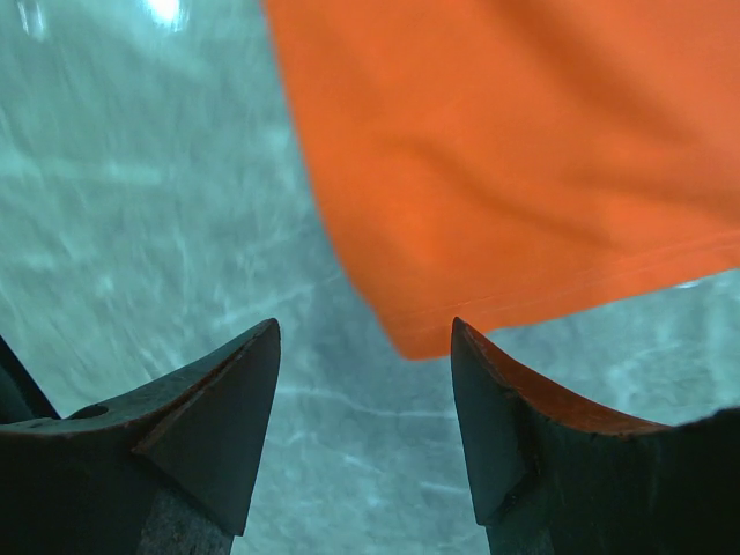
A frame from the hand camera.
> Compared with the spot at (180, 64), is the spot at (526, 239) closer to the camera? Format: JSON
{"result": false}
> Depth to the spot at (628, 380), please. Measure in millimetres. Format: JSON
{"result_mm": 216}
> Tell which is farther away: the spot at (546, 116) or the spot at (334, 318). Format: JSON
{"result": "spot at (334, 318)"}
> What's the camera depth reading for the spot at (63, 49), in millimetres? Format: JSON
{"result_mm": 143}
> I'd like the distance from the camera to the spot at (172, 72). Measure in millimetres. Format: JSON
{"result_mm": 148}
